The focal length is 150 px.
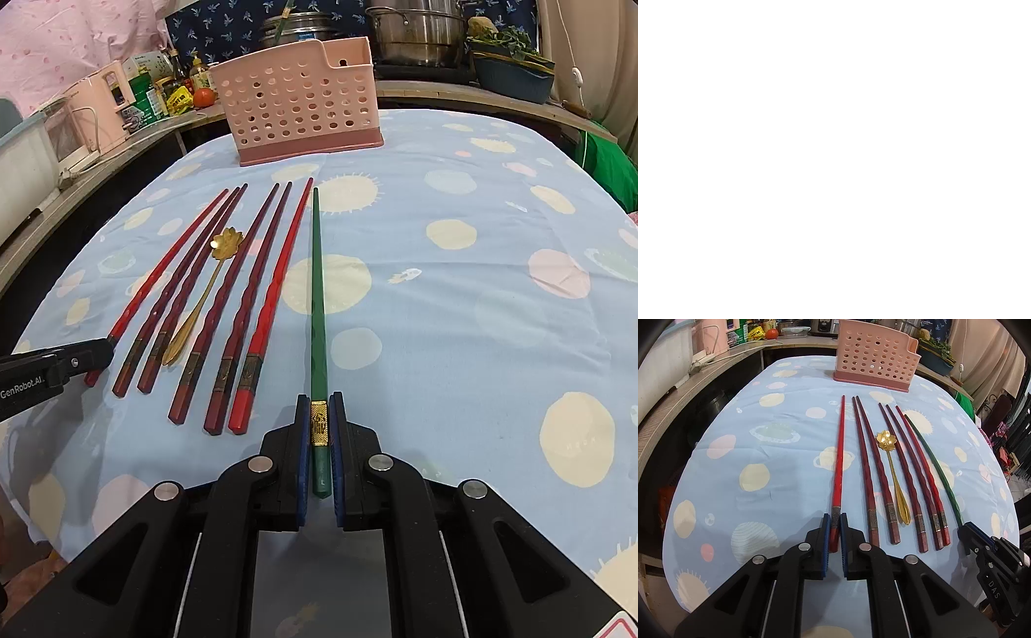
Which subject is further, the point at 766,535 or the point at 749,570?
the point at 766,535

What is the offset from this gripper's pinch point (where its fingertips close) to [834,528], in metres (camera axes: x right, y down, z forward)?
(0.000, 0.009, -0.006)

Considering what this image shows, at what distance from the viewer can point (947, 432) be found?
227 mm

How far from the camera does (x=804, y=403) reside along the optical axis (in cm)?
21.5

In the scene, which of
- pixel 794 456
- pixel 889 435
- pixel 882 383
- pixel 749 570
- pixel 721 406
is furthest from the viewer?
pixel 721 406

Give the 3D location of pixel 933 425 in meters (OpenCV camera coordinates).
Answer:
(0.189, -0.102, 0.231)

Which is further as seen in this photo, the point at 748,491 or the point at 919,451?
the point at 919,451

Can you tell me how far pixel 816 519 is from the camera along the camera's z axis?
0.420 ft

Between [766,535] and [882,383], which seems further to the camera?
[882,383]

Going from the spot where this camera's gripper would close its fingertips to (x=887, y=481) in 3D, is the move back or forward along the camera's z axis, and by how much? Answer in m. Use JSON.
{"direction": "forward", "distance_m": 0.026}

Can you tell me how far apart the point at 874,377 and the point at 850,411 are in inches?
5.64

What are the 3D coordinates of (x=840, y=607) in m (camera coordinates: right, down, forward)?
(0.004, 0.106, 0.090)

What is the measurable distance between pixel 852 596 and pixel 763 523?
100 mm

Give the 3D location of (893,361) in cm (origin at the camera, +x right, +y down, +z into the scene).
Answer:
(12.3, -24.5, 22.7)

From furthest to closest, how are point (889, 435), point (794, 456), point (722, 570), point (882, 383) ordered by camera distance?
point (882, 383) > point (889, 435) > point (794, 456) > point (722, 570)

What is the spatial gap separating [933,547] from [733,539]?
196 millimetres

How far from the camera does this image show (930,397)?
308mm

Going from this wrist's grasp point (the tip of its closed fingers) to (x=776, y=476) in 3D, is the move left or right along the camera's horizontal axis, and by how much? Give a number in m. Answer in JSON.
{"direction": "left", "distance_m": 0.059}

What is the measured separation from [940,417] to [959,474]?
15.5 cm

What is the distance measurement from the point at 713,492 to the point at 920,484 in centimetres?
23.8

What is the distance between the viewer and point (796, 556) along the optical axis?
0.07 m

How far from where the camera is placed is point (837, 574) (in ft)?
0.34

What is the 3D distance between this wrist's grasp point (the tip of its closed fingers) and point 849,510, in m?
0.02

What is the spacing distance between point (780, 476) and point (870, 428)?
132 mm

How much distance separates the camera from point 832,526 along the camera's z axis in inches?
4.92

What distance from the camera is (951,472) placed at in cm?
17.7

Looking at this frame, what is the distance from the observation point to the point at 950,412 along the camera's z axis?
0.946ft
